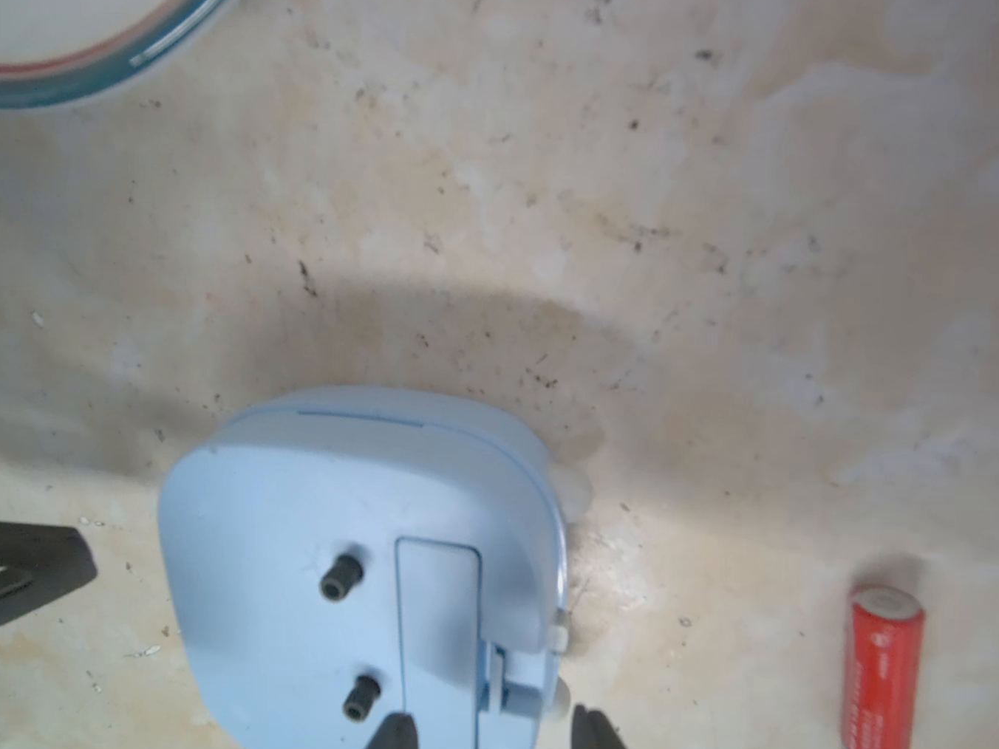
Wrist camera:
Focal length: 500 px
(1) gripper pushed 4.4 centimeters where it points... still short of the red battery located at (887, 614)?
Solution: nope
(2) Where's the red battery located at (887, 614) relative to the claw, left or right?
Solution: right
